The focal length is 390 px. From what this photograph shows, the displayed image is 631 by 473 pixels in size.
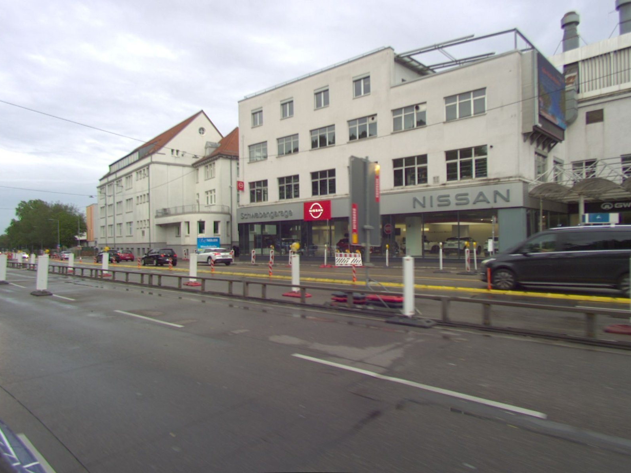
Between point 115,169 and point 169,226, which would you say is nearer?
point 169,226

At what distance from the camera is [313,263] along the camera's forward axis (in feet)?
116

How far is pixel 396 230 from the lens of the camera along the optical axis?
119 ft

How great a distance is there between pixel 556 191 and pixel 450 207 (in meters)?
7.74

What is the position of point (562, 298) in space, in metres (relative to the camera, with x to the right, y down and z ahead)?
(6.63, 1.63, 10.67)

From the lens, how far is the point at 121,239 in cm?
6718

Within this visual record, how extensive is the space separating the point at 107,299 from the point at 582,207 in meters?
28.2

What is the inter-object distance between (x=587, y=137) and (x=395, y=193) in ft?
53.7

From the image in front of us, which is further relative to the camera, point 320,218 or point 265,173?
point 265,173

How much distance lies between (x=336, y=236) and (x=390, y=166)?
1093 cm

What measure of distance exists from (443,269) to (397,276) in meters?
8.48

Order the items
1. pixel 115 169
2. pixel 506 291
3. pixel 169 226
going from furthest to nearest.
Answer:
pixel 115 169
pixel 169 226
pixel 506 291

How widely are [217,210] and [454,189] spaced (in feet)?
113

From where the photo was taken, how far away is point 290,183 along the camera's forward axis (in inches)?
1524

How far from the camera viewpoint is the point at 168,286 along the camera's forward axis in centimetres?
1568

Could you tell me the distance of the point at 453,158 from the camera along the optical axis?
31134 mm

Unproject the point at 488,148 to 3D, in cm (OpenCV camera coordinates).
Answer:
(1282, -637, 2928)

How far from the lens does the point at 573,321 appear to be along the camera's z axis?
11156mm

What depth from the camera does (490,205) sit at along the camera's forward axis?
2638cm

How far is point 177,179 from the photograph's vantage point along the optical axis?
5799cm

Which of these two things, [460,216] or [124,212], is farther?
[124,212]

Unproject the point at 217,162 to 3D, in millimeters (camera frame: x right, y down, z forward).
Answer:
(-13404, -9731, 53540)

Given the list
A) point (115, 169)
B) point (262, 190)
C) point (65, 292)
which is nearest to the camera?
point (65, 292)
